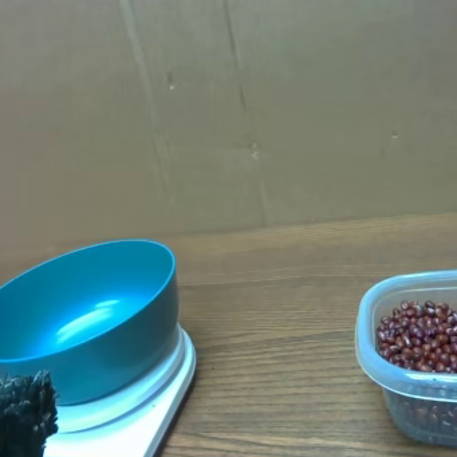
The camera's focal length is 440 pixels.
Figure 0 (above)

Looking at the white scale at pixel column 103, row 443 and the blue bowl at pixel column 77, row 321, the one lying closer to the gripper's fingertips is the white scale.
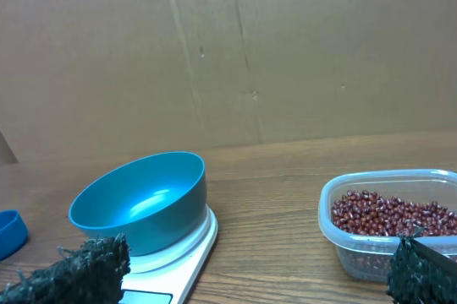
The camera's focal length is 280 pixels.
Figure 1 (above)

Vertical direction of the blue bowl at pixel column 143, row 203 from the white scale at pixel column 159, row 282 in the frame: up
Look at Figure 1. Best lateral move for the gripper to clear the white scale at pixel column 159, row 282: right.
